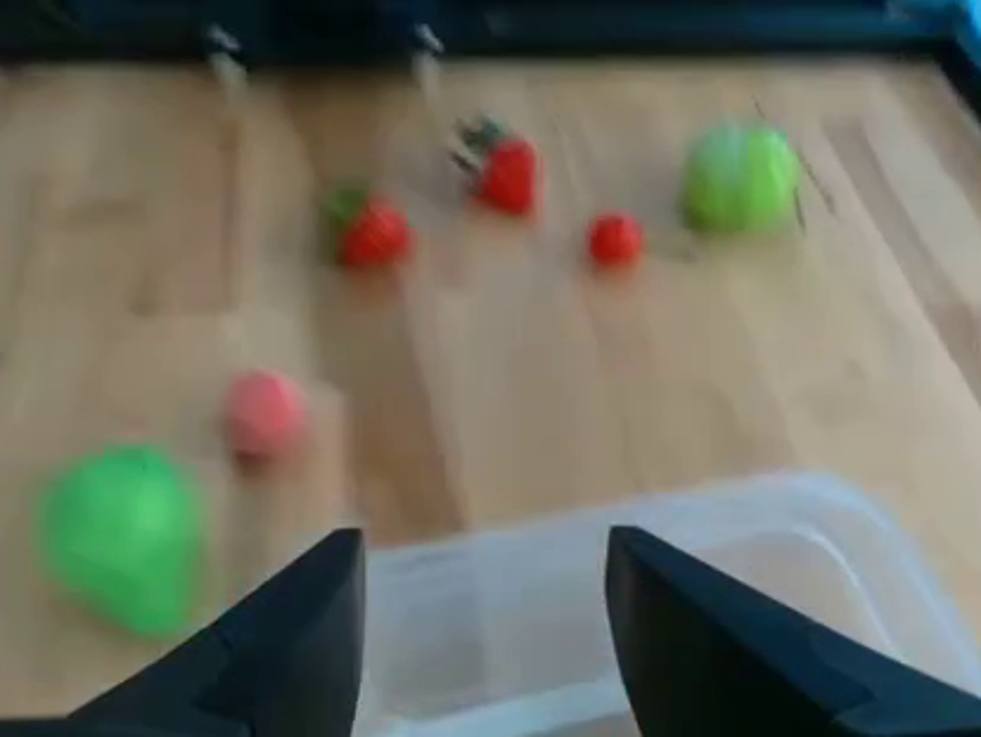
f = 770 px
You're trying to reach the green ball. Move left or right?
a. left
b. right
a
